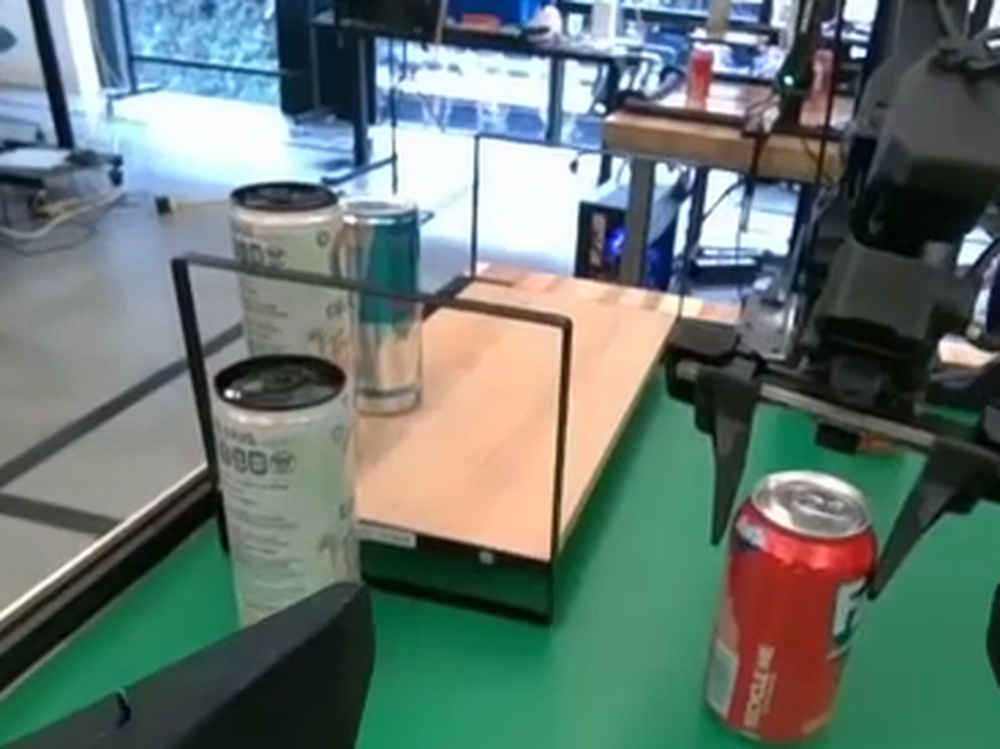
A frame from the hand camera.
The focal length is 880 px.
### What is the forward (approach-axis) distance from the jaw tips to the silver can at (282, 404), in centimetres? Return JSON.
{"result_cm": 24.9}

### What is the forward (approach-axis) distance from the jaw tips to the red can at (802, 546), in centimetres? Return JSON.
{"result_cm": 24.7}

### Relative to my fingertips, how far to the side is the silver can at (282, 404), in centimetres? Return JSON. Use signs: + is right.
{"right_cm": -14.2}

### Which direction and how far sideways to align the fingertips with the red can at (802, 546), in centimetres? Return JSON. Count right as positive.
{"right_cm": 7.4}

